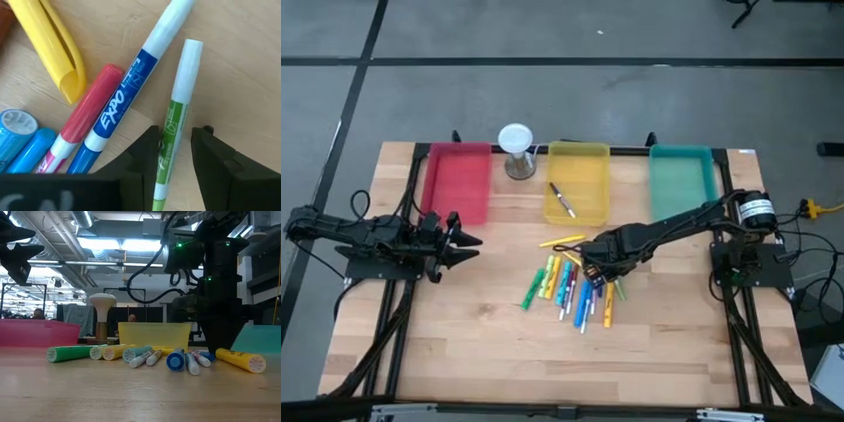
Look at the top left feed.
What's the straight distance from point column 228, row 109 over to the green-and-white marker at pixel column 178, row 100?
A) 3 centimetres
B) 5 centimetres
A
what depth is the green-and-white marker at pixel column 178, row 100 at
A) 21 centimetres
B) 10 centimetres
B
Need depth of point column 19, row 89 from the camera.
A) 3 centimetres
B) 6 centimetres
C) 11 centimetres
C
Find the real distance, not the image one, between point column 154, row 79 and point column 19, row 89.
A) 5 centimetres
B) 8 centimetres
C) 2 centimetres
D) 3 centimetres
B
